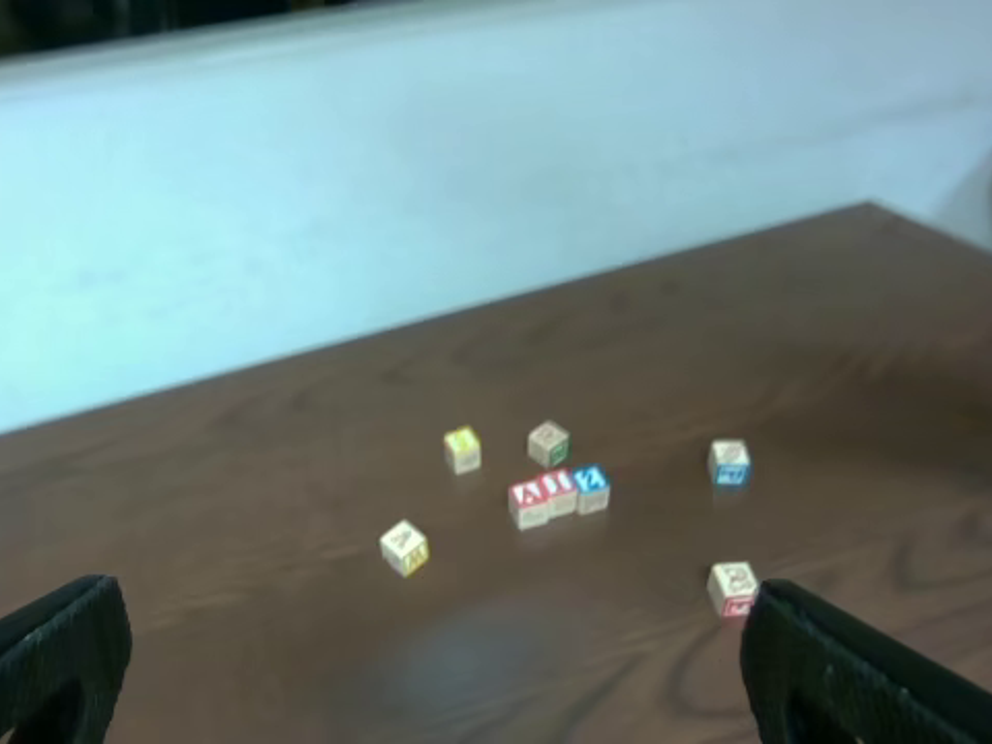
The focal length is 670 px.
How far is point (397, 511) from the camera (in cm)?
66.4
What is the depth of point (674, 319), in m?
0.877
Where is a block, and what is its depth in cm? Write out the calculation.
Pixel: (734, 585)
Endpoints: (732, 563), (732, 616)
Apparent size = 616 − 563 = 53 px
True size ≈ 4.2 cm
Depth = focal length × true size / apparent size = 670 × 4.2 / 53 = 53.1 cm
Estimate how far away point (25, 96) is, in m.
0.677
